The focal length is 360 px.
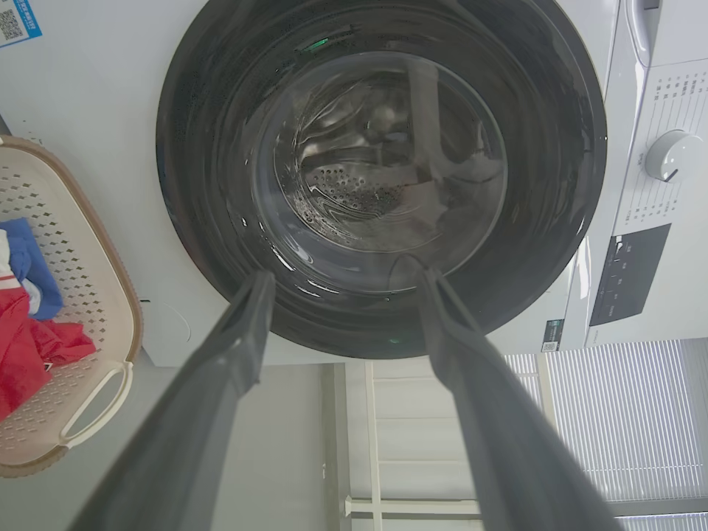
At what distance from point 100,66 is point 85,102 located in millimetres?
51

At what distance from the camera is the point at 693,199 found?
17.36 inches

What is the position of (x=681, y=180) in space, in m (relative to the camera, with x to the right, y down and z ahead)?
(0.400, -0.104, 0.417)

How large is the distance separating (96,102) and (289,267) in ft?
0.992

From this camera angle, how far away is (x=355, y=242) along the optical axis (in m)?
0.534

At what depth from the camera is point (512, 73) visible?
33.2 centimetres

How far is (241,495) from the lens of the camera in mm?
986

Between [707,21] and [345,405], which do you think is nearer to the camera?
[707,21]

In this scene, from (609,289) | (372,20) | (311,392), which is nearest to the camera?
(372,20)

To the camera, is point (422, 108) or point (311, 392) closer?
point (422, 108)

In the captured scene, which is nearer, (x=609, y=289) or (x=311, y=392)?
(x=609, y=289)

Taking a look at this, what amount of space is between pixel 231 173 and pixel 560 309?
0.489 m

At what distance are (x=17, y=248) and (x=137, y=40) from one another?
0.261 meters

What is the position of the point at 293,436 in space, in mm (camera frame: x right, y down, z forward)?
(-233, 657, 1396)

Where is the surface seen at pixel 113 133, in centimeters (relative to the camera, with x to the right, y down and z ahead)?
(-29.4, -16.1, 43.2)

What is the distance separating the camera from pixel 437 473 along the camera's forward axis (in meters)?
1.551

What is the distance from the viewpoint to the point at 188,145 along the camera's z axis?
39.9 cm

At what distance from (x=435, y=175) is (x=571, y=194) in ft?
0.512

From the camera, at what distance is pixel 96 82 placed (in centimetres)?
40.0

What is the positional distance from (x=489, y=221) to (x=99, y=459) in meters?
0.700

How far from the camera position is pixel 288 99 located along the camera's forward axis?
408mm

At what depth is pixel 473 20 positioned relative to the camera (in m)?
0.310

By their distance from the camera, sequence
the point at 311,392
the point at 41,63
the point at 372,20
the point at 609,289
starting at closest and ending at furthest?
1. the point at 372,20
2. the point at 41,63
3. the point at 609,289
4. the point at 311,392
